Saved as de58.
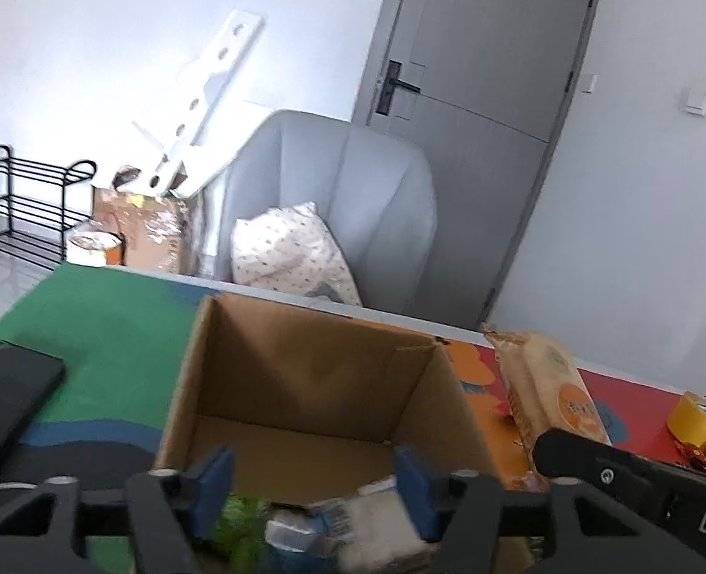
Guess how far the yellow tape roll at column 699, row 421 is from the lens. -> approx. 46.3 centimeters
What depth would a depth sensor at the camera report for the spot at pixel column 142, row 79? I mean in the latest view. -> approx. 168.0 centimeters
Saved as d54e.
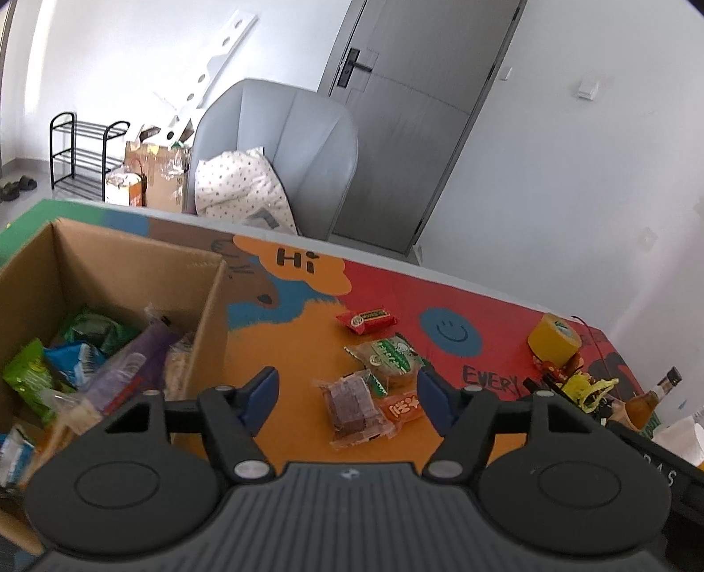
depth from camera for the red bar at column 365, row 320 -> approx. 34.6 centimeters
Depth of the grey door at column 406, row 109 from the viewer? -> approx. 163.2 centimeters
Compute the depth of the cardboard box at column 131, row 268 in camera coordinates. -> approx. 20.5 centimeters
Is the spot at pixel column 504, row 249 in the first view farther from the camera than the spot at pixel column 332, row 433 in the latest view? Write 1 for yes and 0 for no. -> 1
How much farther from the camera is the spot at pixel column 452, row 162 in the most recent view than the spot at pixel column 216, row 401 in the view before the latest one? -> 150.0 centimeters
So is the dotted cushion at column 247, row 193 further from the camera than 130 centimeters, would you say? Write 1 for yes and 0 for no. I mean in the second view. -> 0
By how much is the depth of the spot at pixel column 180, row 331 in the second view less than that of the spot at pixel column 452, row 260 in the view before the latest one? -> 185.7 centimeters
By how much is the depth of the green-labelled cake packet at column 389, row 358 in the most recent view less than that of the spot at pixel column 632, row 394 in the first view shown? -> 25.5 centimeters
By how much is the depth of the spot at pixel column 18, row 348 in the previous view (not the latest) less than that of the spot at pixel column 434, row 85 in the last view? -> 124.3 centimeters
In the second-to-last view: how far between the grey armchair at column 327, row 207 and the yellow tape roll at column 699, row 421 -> approx. 86.9 centimeters
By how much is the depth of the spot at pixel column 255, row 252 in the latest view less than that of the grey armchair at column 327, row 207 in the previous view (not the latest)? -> 65.9 centimeters
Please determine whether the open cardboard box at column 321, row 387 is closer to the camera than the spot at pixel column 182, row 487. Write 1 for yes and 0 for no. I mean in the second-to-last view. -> 0
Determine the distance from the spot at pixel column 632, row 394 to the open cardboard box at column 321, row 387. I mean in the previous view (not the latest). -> approx. 50.4 centimeters
